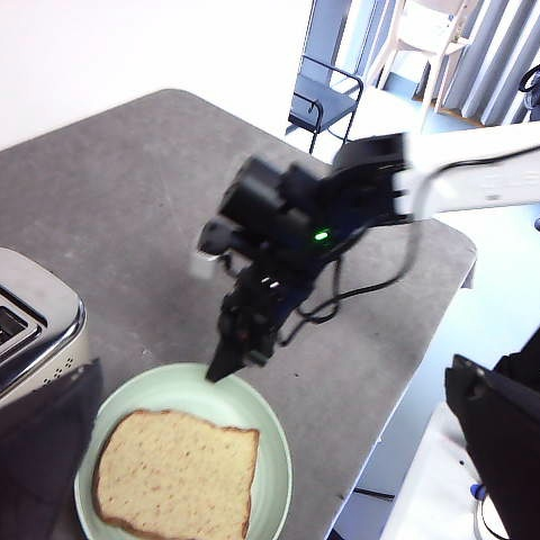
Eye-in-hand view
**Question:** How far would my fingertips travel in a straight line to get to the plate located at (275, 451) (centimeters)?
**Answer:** 43.7 cm.

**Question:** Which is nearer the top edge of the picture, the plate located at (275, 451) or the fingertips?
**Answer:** The fingertips.

